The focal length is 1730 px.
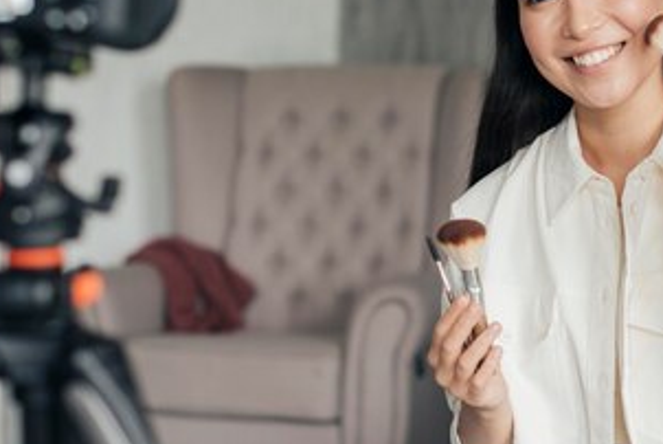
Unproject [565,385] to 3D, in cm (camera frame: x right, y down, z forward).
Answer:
(26, 18, 191)

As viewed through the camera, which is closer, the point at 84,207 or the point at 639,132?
the point at 84,207

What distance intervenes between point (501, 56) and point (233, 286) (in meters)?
2.75

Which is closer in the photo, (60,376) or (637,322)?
(60,376)

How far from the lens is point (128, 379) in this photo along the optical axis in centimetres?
113

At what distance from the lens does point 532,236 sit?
2.02 meters

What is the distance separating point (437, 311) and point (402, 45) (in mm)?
1379

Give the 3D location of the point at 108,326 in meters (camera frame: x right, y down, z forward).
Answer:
(-0.56, 0.26, 4.39)

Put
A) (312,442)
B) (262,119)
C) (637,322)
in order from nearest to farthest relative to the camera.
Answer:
(637,322), (312,442), (262,119)

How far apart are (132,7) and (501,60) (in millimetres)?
1024

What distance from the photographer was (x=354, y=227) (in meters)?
4.82

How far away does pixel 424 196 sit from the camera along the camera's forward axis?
4730mm

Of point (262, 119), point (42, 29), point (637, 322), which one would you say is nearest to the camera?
point (42, 29)

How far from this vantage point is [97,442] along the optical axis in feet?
3.69

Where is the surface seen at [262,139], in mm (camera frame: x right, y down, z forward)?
(-195, -232, 4923)

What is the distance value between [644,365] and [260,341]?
8.60 ft

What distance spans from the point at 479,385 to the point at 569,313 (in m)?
0.17

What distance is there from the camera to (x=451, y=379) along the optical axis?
1.81 metres

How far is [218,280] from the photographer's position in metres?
4.74

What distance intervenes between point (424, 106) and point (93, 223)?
1082 mm

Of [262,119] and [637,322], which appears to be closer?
[637,322]

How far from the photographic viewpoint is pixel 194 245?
4846 millimetres

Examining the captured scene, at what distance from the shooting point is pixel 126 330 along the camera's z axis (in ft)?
14.7
